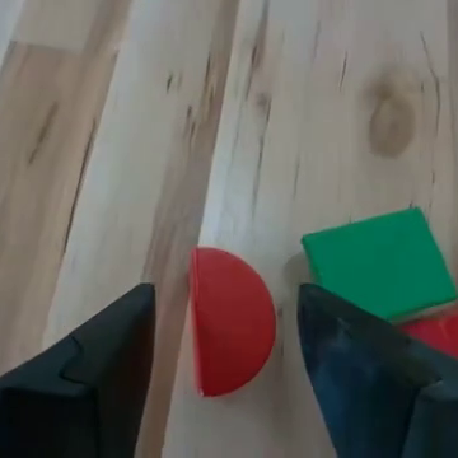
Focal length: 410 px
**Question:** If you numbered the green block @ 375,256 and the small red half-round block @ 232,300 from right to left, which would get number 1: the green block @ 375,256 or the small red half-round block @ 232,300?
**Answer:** the green block

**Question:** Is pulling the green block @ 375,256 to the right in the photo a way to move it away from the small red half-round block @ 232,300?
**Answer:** yes

